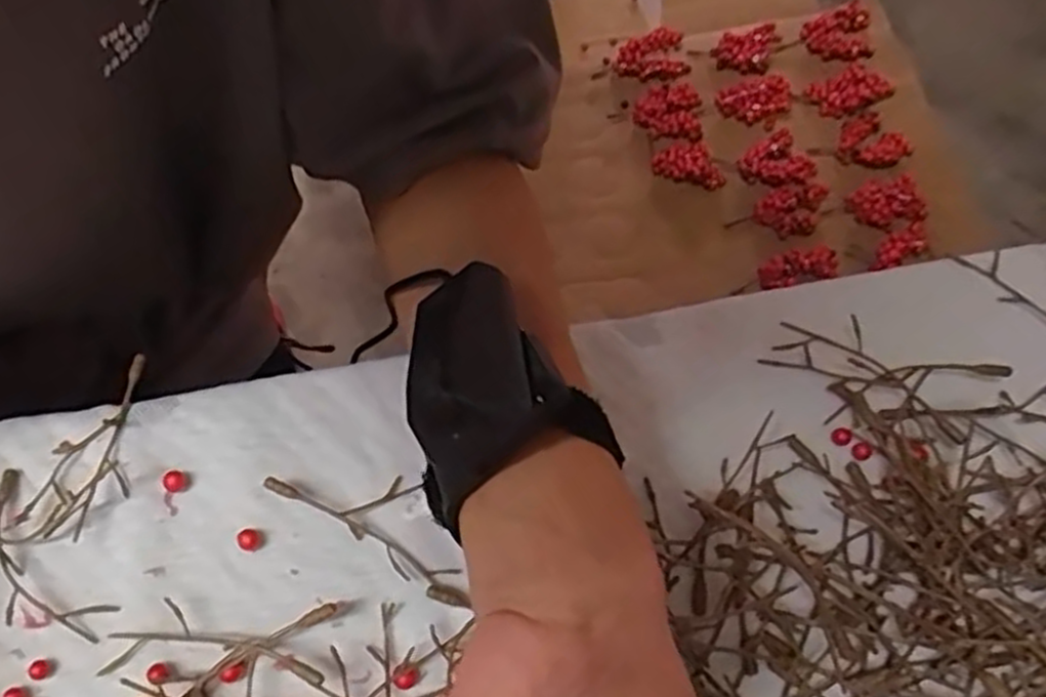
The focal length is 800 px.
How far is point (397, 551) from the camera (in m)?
0.30
